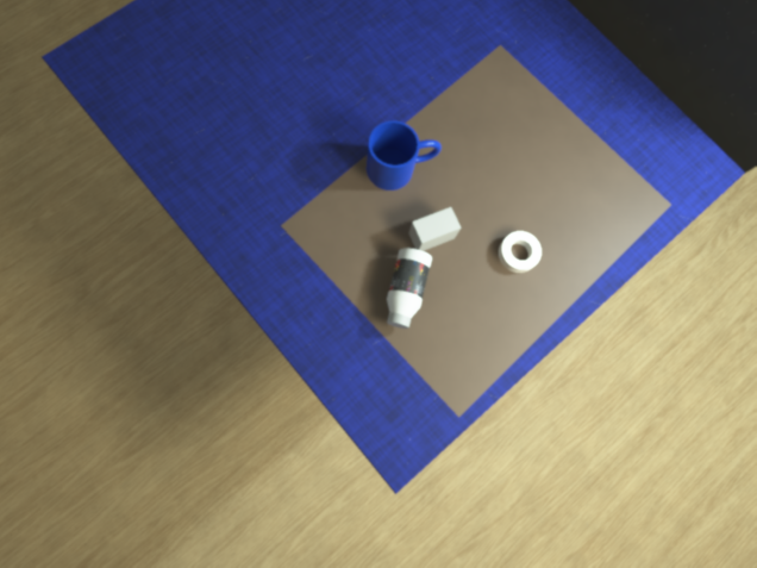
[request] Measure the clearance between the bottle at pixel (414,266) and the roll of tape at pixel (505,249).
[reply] 10 cm
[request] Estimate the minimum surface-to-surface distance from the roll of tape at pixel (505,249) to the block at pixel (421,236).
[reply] 7 cm
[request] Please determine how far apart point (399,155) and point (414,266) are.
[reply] 19 cm
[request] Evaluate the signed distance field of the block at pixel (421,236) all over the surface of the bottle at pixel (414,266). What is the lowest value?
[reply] 1 cm
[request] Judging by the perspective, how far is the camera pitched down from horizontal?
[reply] 76 deg
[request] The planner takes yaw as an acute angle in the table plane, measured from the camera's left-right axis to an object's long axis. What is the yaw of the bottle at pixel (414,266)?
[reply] 76 deg
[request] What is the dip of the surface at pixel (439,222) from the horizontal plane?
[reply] 0 deg
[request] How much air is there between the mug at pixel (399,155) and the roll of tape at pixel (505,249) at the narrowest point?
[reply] 15 cm
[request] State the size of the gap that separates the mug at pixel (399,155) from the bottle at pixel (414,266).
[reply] 10 cm
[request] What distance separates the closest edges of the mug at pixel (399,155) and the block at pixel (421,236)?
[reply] 7 cm
